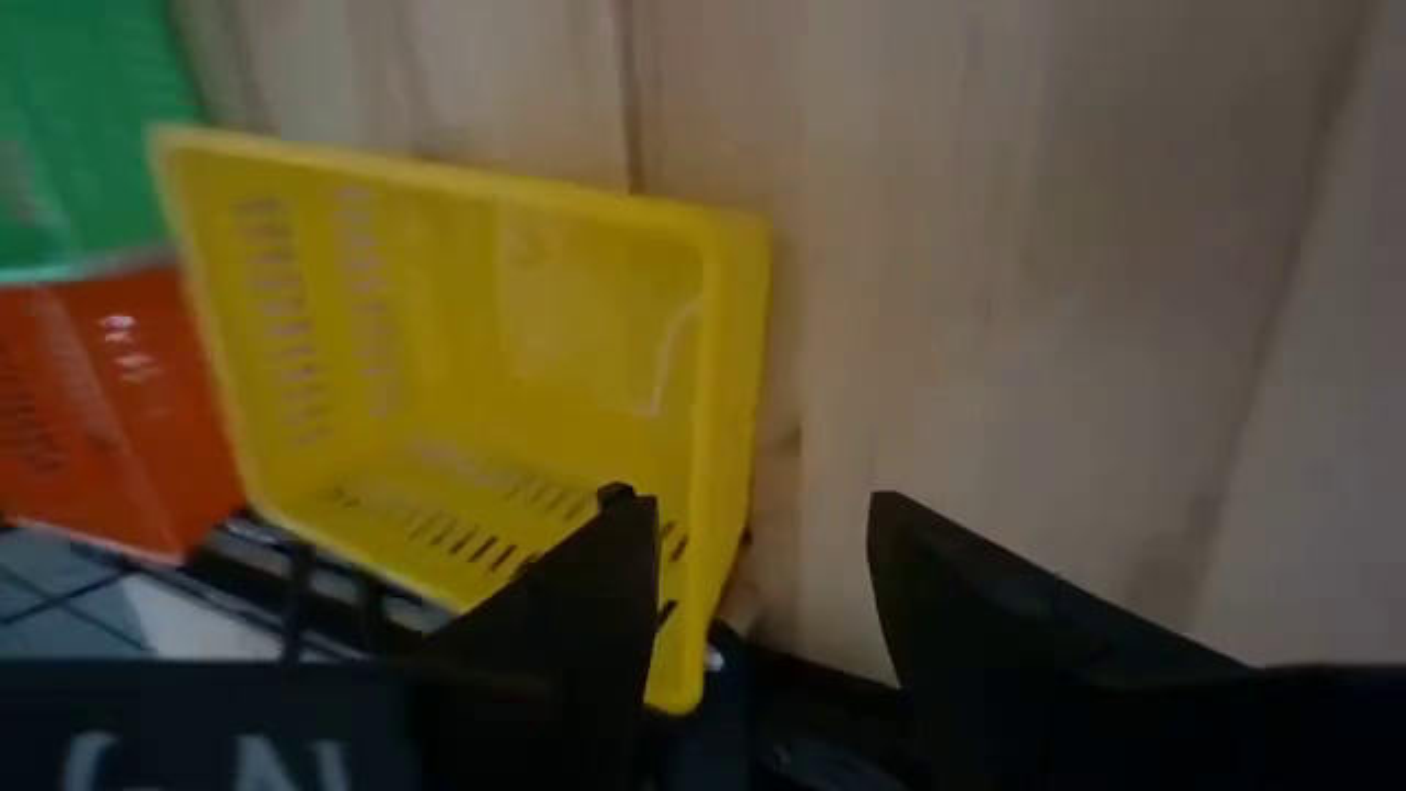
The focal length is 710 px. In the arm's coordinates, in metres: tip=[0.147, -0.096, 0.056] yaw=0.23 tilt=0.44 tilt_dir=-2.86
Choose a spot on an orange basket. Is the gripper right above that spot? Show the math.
Orange basket: at (168, 484)
Spot straight below the gripper: (881, 382)
Offset right in the picture ≈ -0.248 m
Offset up in the picture ≈ -0.064 m
Picture right, in the arm's axes = (cos(yaw), sin(yaw)) = (cos(0.23), sin(0.23)) = (0.974, 0.228)
Picture up, in the arm's axes = (-sin(yaw), cos(yaw)) = (-0.228, 0.974)
Move = offset right × picture right + offset up × picture up = -0.248 × (0.974, 0.228) + (-0.064) × (-0.228, 0.974) = (-0.227, -0.119) m
Goal = tip + move = (0.147, -0.096) + (-0.227, -0.119) = (-0.080, -0.215) m
Distance to move = √((-0.227)² + (-0.119)²) = 0.256 m
Lined up (within 0.02 m)? 0.256 ≥ 0.02, so no
